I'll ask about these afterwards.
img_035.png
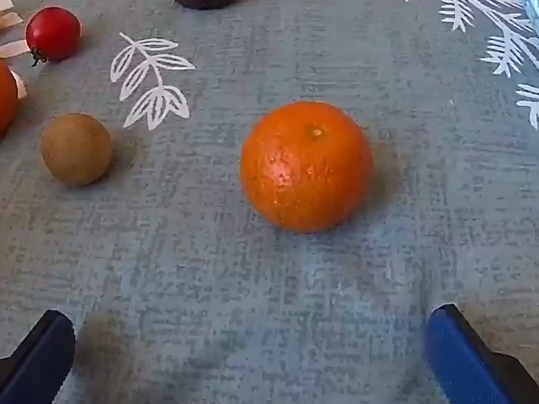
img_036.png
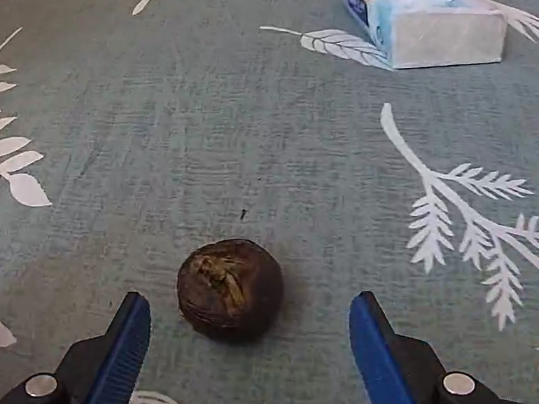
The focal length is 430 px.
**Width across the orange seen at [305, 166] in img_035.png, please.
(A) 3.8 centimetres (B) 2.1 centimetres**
A

